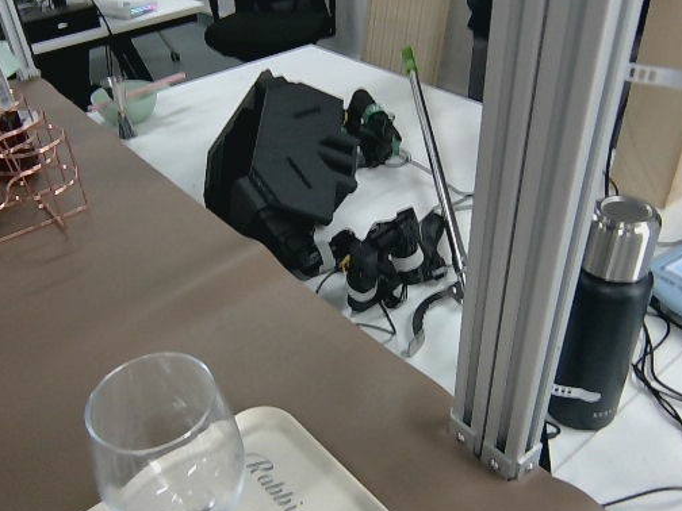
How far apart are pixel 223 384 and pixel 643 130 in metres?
0.706

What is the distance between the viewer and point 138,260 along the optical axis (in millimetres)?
742

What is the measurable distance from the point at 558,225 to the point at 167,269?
1.654 ft

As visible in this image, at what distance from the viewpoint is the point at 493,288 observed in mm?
392

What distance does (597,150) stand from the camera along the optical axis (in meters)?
0.315

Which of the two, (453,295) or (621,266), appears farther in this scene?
(453,295)

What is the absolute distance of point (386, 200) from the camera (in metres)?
1.024

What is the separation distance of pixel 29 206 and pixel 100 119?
0.458 m

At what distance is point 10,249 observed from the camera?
77.4 centimetres

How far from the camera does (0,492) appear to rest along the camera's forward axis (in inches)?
19.27

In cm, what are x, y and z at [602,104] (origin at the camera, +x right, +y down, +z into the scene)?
(12.5, -7.2, 30.2)

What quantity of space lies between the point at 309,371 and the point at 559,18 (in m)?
0.391

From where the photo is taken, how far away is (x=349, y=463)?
1.641ft

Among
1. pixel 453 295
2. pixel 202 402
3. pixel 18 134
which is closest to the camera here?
pixel 202 402

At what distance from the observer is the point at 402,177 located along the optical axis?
1085mm

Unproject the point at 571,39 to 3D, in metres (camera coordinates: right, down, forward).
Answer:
(0.105, -0.098, 0.287)

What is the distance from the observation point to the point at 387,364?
0.585 metres

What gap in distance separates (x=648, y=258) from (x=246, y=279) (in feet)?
1.318

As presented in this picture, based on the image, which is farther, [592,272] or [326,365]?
[326,365]

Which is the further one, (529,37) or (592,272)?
(592,272)

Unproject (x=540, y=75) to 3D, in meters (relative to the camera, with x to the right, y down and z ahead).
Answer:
(0.096, -0.087, 0.304)

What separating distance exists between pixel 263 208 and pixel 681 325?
526 millimetres

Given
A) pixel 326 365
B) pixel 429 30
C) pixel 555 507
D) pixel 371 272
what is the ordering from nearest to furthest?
pixel 555 507
pixel 326 365
pixel 371 272
pixel 429 30
